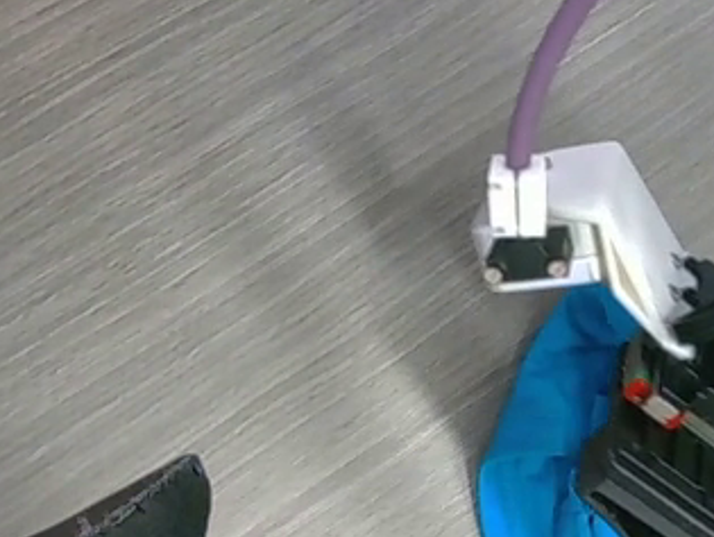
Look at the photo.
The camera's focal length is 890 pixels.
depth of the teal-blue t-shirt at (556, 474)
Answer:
39.7 centimetres
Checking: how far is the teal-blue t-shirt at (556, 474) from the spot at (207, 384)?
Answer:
16.0 centimetres
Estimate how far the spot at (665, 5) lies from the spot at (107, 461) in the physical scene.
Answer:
31.7 centimetres
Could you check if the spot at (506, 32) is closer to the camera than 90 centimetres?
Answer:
yes
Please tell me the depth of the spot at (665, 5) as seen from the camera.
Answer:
40.6 centimetres
